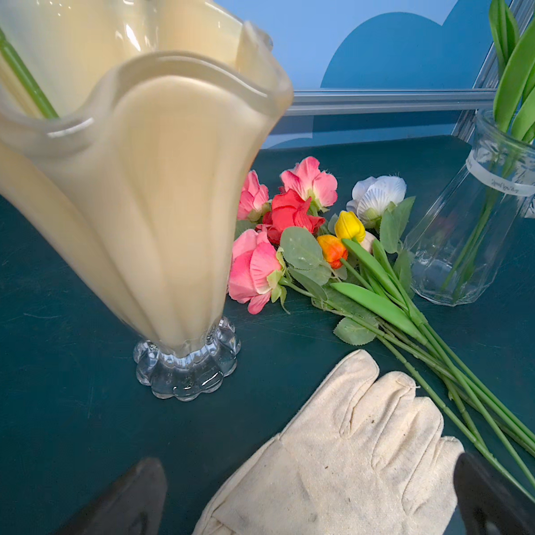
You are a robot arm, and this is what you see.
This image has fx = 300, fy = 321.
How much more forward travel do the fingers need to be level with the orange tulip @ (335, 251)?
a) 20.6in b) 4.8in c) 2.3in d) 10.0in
d
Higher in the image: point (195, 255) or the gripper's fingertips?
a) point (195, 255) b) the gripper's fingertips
a
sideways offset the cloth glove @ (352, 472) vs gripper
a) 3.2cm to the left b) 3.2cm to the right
b
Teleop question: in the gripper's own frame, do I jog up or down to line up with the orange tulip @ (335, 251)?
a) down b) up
a
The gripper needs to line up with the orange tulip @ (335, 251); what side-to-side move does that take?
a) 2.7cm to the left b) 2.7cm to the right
b
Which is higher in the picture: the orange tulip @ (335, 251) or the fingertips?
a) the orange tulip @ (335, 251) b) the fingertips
a
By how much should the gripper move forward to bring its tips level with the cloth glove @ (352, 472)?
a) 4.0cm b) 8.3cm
b
